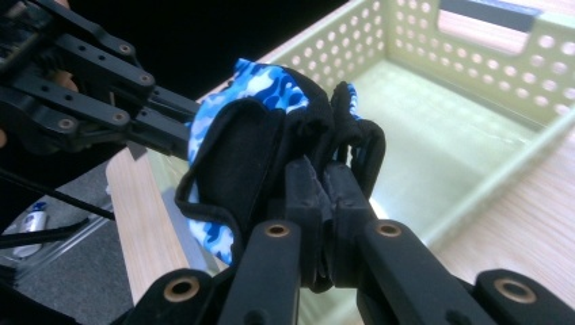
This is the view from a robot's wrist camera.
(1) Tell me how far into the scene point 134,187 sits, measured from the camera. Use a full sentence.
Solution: Measured from the camera, point 134,187 is 14.0 inches away.
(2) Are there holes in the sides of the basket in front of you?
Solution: Yes, the basket's sides have rows of holes.
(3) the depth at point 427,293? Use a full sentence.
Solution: The image puts point 427,293 at a depth of 2.0 inches.
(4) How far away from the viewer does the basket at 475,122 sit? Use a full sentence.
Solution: In camera coordinates, the basket at 475,122 has a depth of 10.5 inches.
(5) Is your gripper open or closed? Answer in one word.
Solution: Closed
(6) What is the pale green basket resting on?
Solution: A light wooden surface.
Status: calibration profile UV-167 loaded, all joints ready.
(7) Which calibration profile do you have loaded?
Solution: The loaded calibration profile is UV-167.
